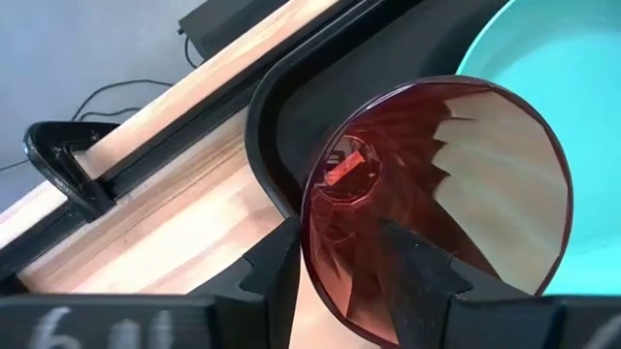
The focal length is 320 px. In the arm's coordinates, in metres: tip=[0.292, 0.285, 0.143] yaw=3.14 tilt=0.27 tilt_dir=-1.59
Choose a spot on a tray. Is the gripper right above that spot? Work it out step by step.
Tray: at (398, 40)
Spot straight below the gripper: (325, 186)
Gap right in the image ≈ 0.057 m
Gap up in the image ≈ 0.114 m
Image right, in the arm's axes = (cos(yaw), sin(yaw)) = (cos(3.14), sin(3.14)) = (-1.000, 0.002)
Image up, in the arm's axes = (-sin(yaw), cos(yaw)) = (-0.002, -1.000)
Move = gap right × image right + gap up × image up = 0.057 × (-1.000, 0.002) + 0.114 × (-0.002, -1.000) = (-0.057, -0.114) m
Goal = tip + move = (0.292, 0.285) + (-0.057, -0.114) = (0.235, 0.171) m
Distance to move = √((-0.057)² + (-0.114)²) = 0.127 m
Lined up (within 0.02 m)? 0.127 ≥ 0.02, so no
